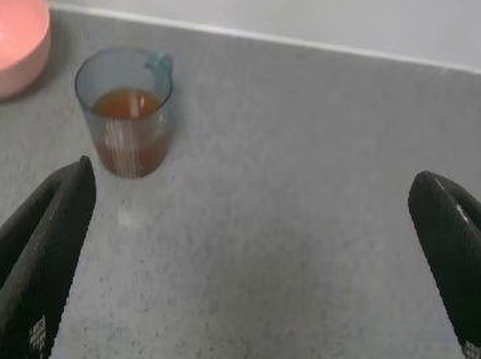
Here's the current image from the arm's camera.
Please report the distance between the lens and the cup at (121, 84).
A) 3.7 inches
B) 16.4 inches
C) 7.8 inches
B
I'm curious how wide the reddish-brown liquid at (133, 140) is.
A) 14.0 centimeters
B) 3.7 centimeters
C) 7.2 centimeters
C
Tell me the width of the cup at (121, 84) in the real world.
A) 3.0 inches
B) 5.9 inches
A
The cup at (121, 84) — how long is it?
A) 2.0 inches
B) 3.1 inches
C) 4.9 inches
C
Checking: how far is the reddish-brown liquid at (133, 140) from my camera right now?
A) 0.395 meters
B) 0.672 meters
A
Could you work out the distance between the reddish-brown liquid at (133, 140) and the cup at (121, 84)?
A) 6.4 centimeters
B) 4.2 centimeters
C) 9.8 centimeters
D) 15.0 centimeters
A
